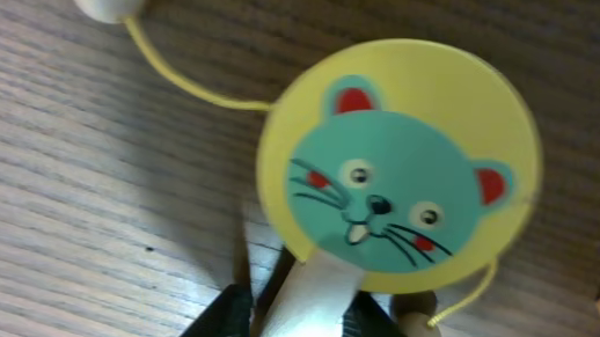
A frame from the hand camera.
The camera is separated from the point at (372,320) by 2.8 in.
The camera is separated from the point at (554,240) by 3.3 in.
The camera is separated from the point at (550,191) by 3.1 in.
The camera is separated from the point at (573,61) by 2.7 in.
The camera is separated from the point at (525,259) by 3.4 in.
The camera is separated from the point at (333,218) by 2.9 in.
